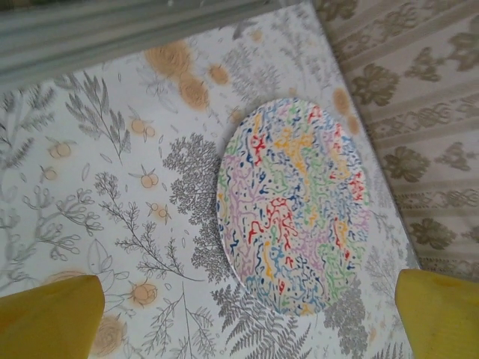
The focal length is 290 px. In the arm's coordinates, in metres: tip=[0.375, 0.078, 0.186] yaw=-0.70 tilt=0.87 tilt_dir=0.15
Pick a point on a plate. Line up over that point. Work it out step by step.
Plate: pixel (292, 205)
Where the gripper would land: (113, 252)
Offset right in the picture ≈ 0.192 m
Offset up in the picture ≈ 0.042 m
Picture right, in the arm's axes = (cos(yaw), sin(yaw)) = (cos(-0.70), sin(-0.70)) = (0.765, -0.644)
Picture up, in the arm's axes = (-sin(yaw), cos(yaw)) = (0.644, 0.765)
Move = offset right · picture right + offset up · picture up = 0.192 · (0.765, -0.644) + 0.042 · (0.644, 0.765) = (0.174, -0.092) m
Target = tip + move = (0.375, 0.078) + (0.174, -0.092) = (0.549, -0.014) m
Distance to move = √(0.174² + (-0.092)²) = 0.197 m
Lined up before moving (within 0.02 m)? 0.197 ≥ 0.02, so no
